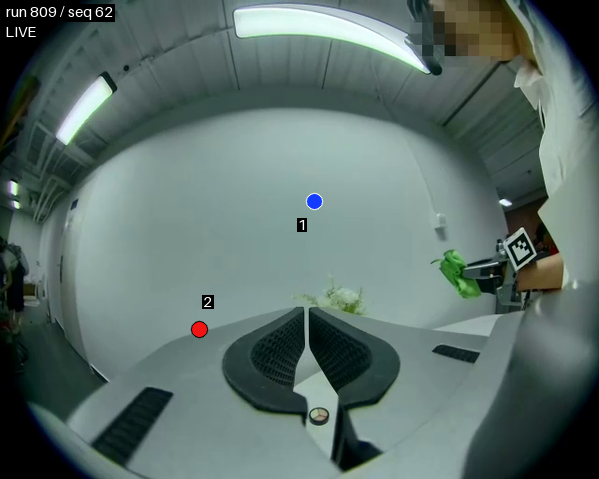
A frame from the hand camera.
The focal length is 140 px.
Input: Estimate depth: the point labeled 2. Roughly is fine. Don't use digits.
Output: eighteen inches
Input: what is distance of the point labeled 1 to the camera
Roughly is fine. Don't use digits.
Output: twenty-four inches
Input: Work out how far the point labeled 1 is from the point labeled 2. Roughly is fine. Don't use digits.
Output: thirty inches
